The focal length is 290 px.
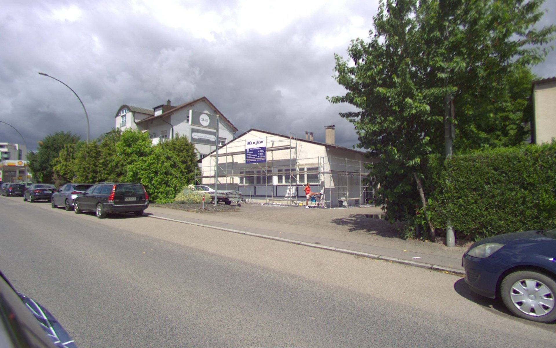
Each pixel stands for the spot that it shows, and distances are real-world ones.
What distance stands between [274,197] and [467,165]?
60.4 ft

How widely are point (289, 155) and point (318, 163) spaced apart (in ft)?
9.56

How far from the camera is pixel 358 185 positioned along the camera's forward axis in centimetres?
2562

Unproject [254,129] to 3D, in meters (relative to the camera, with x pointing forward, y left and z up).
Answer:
(26.17, 1.75, 3.84)

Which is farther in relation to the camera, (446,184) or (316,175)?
(316,175)

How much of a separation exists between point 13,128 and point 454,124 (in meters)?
54.4

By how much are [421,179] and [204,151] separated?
37329 mm

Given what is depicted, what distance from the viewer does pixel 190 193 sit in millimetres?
17297

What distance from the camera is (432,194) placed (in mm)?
7289

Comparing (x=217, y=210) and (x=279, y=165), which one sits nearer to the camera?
(x=217, y=210)

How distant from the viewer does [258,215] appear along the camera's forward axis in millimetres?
13352

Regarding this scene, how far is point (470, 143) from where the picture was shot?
828 cm

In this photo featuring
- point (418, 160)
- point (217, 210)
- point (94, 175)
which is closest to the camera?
point (418, 160)

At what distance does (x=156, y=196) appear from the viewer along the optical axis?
59.9 feet

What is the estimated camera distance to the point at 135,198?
1225 cm

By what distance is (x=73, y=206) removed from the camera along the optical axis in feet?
45.7

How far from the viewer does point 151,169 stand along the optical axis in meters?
18.1

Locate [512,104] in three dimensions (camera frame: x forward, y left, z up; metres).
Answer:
(6.67, -5.50, 1.53)

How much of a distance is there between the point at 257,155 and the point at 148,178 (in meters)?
9.17

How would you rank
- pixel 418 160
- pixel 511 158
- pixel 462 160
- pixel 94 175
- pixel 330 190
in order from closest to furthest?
pixel 511 158, pixel 462 160, pixel 418 160, pixel 330 190, pixel 94 175

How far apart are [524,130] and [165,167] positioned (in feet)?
68.7

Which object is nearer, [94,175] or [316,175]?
[316,175]

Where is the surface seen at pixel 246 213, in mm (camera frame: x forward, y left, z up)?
(14950, 1410, -2007)
